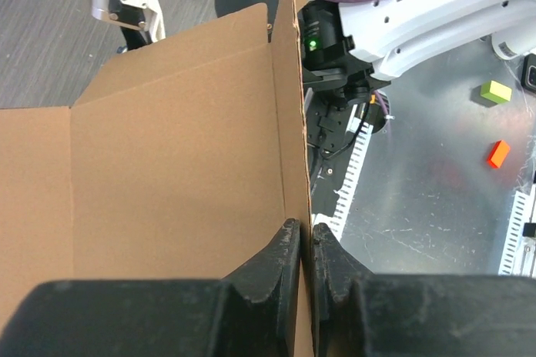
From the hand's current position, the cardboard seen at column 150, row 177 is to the left.
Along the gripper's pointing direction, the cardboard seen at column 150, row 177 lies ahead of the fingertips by 53 millimetres.
